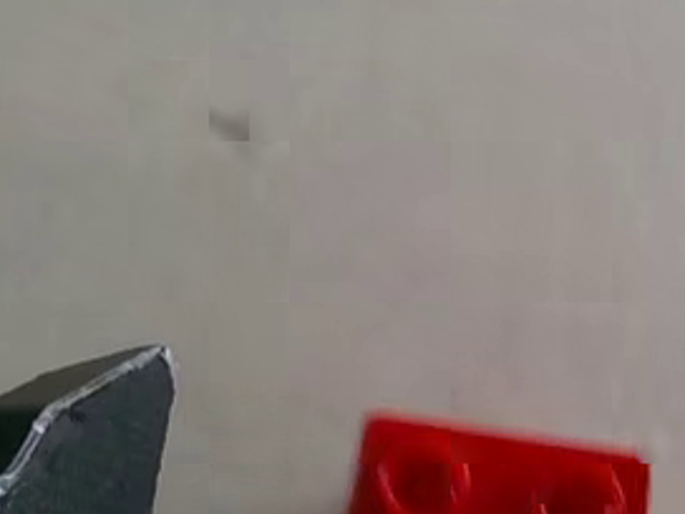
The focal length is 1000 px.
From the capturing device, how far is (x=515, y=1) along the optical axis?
17.0 cm

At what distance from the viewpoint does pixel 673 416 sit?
0.133m

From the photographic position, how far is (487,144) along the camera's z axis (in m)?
0.159

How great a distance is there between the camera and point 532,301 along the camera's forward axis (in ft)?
0.481

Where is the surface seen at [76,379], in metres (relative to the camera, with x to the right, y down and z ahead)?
(-0.023, 0.011, 0.088)

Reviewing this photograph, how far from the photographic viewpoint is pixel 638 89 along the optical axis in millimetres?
161

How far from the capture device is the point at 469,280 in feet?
0.490

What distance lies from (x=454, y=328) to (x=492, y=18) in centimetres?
5.7

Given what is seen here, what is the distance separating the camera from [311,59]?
16.9cm

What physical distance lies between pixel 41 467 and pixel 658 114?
11.8 centimetres

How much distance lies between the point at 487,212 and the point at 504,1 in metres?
0.041

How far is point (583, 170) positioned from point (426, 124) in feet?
0.086

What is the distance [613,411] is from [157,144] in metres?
0.083

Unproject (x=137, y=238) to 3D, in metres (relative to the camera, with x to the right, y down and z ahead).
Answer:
(-0.031, -0.003, 0.157)

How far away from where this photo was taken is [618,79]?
0.533 feet

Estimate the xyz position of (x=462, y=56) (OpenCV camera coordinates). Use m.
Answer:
(0.020, -0.034, 0.167)

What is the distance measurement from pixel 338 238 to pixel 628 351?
0.154ft

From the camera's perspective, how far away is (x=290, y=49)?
17.0 cm
